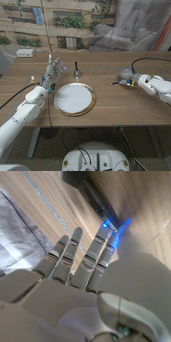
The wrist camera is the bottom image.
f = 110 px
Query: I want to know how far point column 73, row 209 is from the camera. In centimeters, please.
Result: 18.9 centimeters
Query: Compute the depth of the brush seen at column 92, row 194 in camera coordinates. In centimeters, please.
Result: 12.3 centimeters
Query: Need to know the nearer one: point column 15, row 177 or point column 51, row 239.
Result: Point column 15, row 177
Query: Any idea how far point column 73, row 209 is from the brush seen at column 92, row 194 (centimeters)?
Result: 7.3 centimeters
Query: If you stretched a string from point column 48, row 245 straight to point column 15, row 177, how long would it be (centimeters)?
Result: 29.2 centimeters
